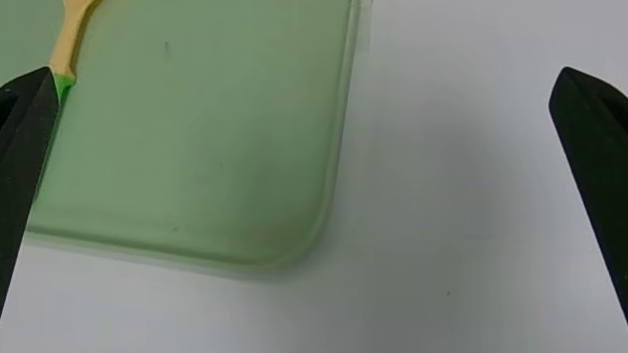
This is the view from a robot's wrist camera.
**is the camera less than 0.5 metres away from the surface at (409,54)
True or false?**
True.

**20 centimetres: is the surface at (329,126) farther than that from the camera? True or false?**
True.

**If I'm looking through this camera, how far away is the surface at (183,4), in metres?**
Close to 0.350 metres.

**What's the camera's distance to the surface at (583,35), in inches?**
The surface at (583,35) sits about 11.2 inches away.

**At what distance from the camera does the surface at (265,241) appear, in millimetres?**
Estimated at 294 millimetres.

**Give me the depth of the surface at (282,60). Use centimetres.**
32.0 centimetres or so.

